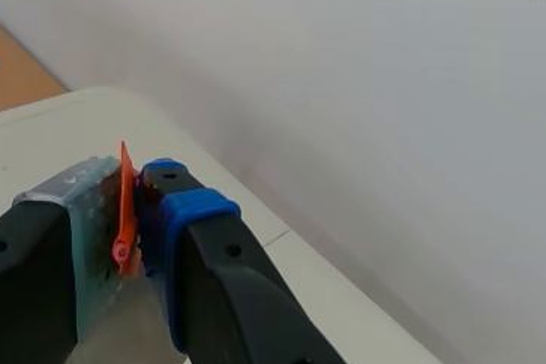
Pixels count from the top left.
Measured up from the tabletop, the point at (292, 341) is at 34.0 cm.
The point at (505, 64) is 19.6 cm above the tabletop.
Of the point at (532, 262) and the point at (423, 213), the point at (532, 262) is higher.
